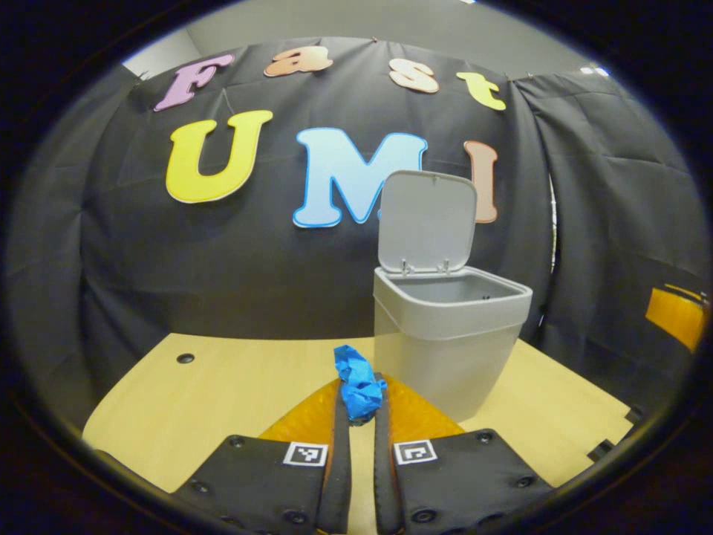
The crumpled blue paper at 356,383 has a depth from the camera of 11 centimetres.
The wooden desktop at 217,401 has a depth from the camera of 37 centimetres.
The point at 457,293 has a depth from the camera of 47 centimetres.
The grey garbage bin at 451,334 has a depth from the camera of 26 centimetres.
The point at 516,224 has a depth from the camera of 75 centimetres.
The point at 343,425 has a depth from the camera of 8 centimetres.
